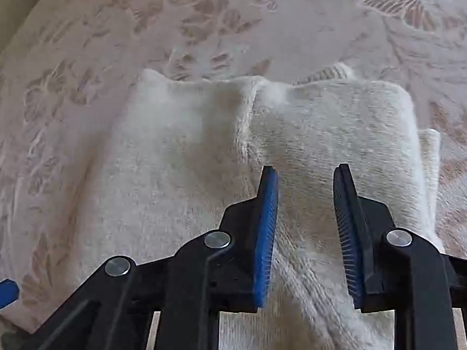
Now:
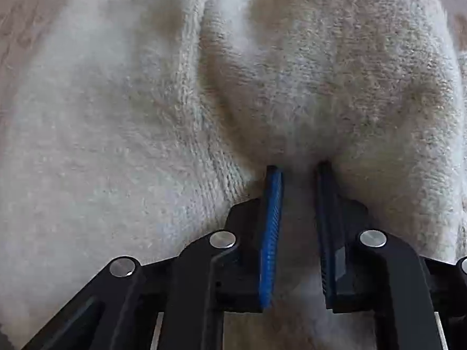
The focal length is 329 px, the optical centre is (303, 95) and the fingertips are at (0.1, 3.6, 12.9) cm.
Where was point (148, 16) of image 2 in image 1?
[210, 103]
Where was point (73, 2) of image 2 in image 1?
[143, 80]
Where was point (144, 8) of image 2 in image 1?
[206, 96]
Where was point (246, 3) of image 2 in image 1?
[283, 97]
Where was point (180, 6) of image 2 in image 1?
[236, 98]
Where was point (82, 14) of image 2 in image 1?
[153, 92]
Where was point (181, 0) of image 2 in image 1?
[236, 94]
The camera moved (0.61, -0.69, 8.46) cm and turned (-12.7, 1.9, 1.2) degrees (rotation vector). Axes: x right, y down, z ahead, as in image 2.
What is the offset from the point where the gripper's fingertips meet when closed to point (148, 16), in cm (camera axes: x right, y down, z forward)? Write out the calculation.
In image 1: (210, 103)
Lens distortion: too large to triangulate
Depth ≈ 14.9 cm
Right of the camera ≈ -7.8 cm
Down from the camera ≈ -4.0 cm
From the fingertips = (right, down, depth) − fingertips = (-7.8, -4.0, 14.9) − (0.1, 3.6, 12.9) = (-7.9, -7.6, 2.0) cm
Would the fingertips close on that exact spot? no
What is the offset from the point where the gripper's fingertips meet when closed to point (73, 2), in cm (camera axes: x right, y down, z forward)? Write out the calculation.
In image 1: (143, 80)
Lens distortion: too large to triangulate
Depth ≈ 17.2 cm
Right of the camera ≈ -15.2 cm
Down from the camera ≈ -6.2 cm
From the fingertips = (right, down, depth) − fingertips = (-15.2, -6.2, 17.2) − (0.1, 3.6, 12.9) = (-15.3, -9.8, 4.3) cm
Would the fingertips close on that exact spot? no
